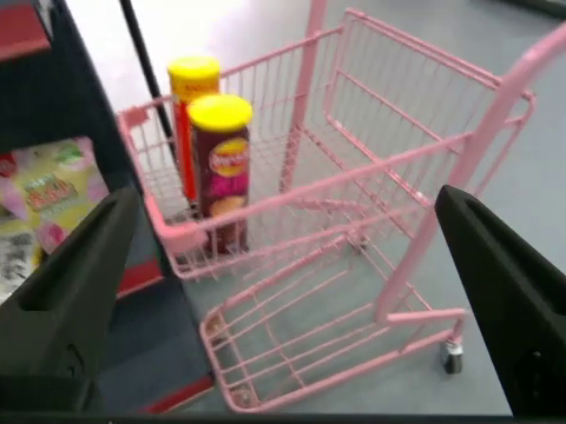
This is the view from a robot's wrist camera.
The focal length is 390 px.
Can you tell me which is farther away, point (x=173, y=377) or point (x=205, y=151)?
point (x=173, y=377)

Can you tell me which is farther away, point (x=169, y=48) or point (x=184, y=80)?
point (x=169, y=48)

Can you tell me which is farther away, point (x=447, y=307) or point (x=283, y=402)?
point (x=447, y=307)

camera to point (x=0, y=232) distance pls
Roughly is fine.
approx. 687 millimetres

